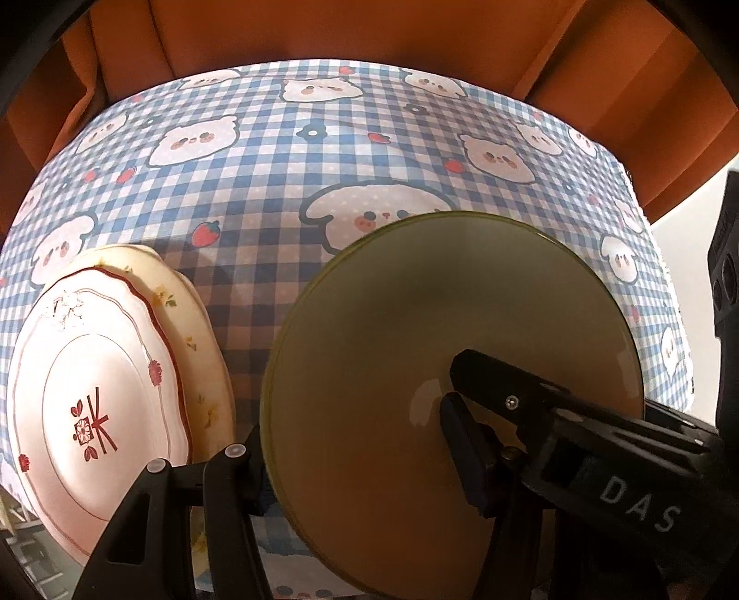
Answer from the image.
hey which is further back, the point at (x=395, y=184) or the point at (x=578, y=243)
point at (x=578, y=243)
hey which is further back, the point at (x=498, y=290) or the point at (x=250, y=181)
point at (x=250, y=181)
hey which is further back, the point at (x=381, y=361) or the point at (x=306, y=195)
point at (x=306, y=195)
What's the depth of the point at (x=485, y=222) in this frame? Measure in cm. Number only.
8.9
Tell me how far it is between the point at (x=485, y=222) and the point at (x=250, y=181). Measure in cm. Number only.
19.1
